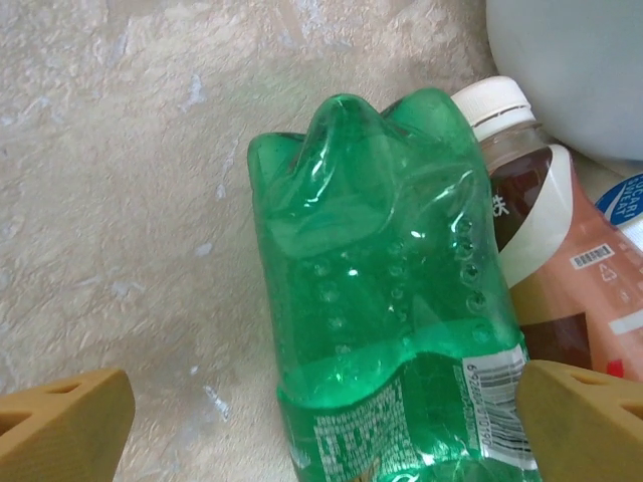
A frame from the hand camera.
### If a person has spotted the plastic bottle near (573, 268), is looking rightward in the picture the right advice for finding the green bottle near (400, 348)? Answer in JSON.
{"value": "no"}

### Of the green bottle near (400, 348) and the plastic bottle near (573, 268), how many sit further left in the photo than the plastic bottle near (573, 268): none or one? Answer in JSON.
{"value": "one"}

